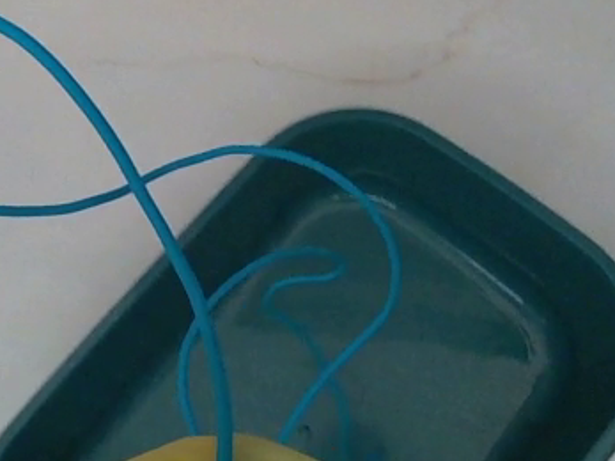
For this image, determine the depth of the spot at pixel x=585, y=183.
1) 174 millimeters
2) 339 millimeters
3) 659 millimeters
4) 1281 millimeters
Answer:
2
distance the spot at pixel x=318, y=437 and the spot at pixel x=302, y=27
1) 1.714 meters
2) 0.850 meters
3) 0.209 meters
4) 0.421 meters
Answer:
3
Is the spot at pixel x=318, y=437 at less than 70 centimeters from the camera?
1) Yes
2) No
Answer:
1
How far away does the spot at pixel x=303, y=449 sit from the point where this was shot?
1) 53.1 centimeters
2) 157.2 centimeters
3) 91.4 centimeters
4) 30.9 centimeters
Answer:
4
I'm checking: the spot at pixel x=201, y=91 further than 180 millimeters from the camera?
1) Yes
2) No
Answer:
1
